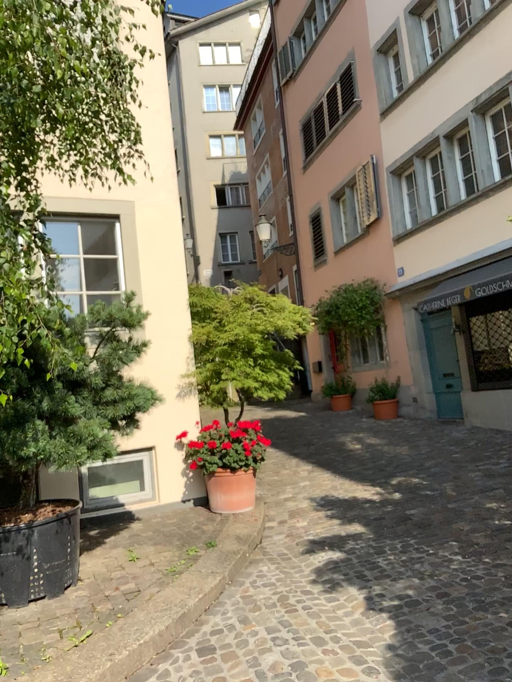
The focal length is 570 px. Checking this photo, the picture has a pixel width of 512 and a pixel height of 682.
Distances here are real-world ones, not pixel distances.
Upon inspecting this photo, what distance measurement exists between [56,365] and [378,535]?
274cm

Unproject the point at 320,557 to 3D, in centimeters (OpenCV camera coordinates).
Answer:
(45, 157, 413)

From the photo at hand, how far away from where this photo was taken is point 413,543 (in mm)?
4188

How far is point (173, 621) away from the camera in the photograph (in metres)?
3.23

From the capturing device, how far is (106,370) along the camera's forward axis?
3.74m

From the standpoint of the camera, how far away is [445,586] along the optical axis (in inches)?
135

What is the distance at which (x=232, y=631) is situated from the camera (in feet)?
10.3

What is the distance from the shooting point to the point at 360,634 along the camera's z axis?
2.97 m

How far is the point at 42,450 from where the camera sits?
11.7ft

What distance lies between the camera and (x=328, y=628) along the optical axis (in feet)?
10.0

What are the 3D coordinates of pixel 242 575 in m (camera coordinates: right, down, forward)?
(-0.10, 1.60, 3.86)

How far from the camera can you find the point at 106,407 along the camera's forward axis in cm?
371

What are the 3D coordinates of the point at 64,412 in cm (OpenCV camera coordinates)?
(-120, 46, 356)

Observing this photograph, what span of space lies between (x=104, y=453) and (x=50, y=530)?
1.83 ft
